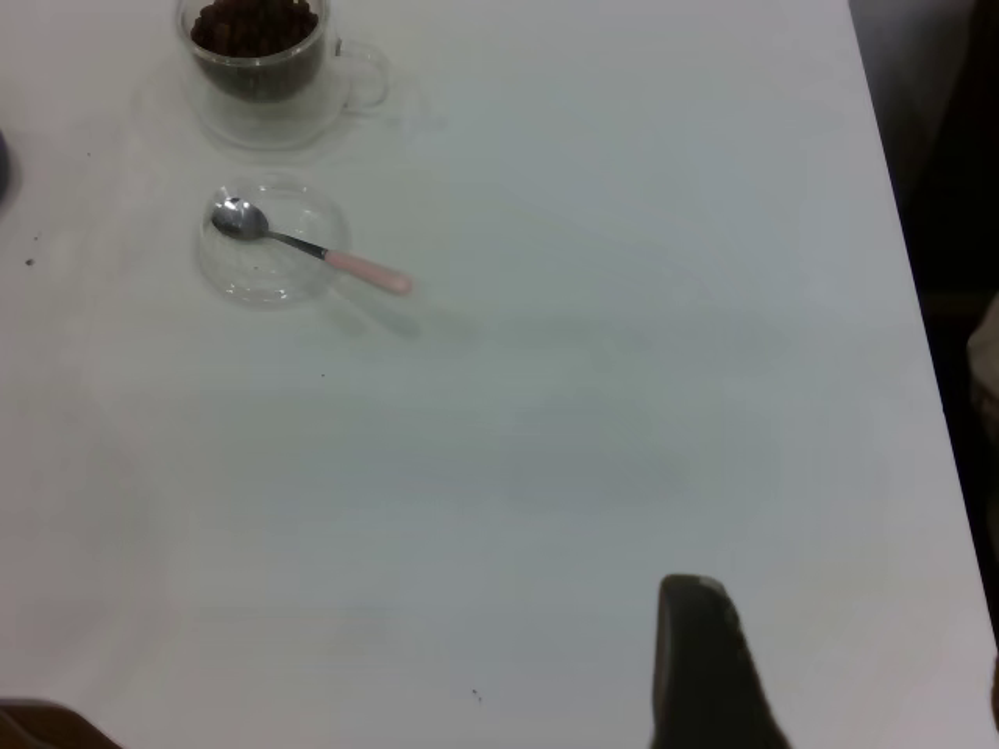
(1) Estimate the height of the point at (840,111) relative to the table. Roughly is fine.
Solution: 0 inches
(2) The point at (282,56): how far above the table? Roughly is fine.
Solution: 3 inches
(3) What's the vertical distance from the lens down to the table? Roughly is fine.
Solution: 18 inches
